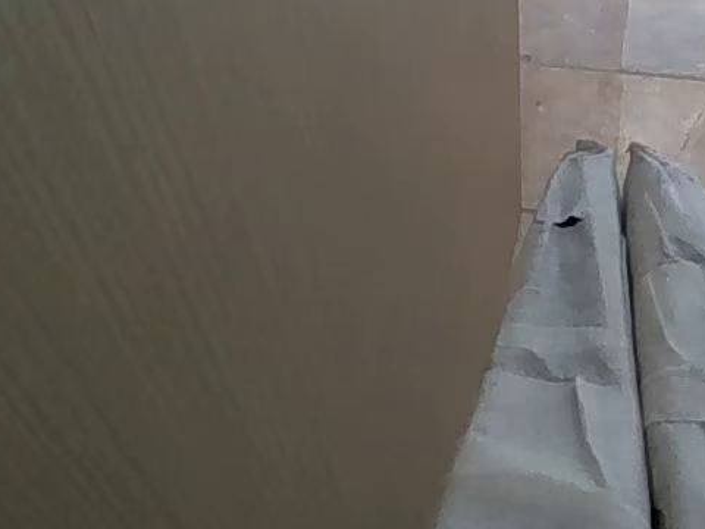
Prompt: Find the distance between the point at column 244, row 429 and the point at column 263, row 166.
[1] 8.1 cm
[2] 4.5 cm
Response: [1] 8.1 cm

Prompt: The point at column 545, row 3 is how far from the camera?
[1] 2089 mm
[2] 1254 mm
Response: [2] 1254 mm

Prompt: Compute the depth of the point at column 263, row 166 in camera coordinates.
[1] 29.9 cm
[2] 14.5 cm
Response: [1] 29.9 cm

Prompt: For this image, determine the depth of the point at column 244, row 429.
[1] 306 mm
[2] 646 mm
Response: [1] 306 mm

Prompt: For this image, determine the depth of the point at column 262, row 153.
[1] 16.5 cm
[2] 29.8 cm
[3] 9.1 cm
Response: [2] 29.8 cm

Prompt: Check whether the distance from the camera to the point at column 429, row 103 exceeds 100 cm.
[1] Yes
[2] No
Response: [2] No

